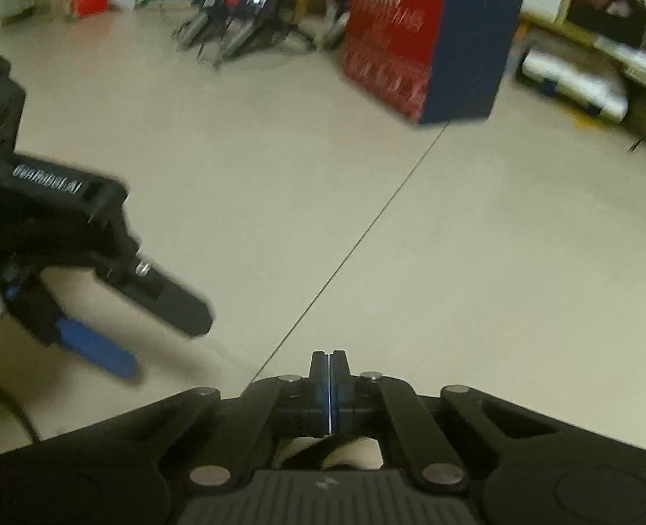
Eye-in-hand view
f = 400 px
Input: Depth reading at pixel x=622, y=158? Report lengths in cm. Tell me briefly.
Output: I'd estimate 64.1 cm.
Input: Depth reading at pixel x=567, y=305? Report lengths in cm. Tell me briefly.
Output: I'd estimate 34.9 cm.
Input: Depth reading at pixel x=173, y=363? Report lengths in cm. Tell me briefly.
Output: I'd estimate 27.6 cm.
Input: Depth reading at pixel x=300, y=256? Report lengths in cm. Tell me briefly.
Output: I'd estimate 36.4 cm.
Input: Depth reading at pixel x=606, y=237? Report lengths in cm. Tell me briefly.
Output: I'd estimate 43.9 cm.
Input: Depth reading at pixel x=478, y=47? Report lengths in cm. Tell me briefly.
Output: I'd estimate 51.1 cm.
